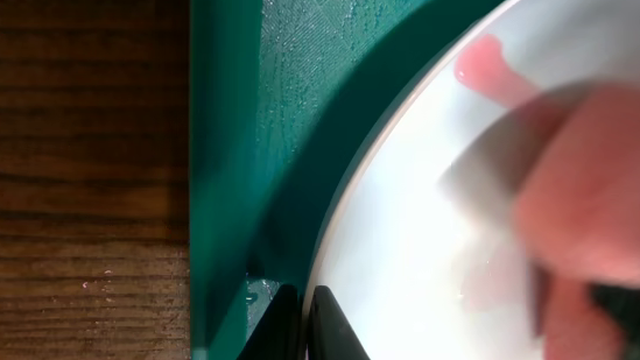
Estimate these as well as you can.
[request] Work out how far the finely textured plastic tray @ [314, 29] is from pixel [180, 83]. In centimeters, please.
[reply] 3.2 cm
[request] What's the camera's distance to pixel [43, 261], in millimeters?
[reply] 89 mm
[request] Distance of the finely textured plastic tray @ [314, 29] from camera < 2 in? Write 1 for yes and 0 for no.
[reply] 0
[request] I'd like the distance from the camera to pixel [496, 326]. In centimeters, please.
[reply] 13.0 cm
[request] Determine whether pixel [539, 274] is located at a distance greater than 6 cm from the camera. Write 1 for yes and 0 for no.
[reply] 1
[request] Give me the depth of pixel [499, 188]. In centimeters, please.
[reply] 11.1 cm
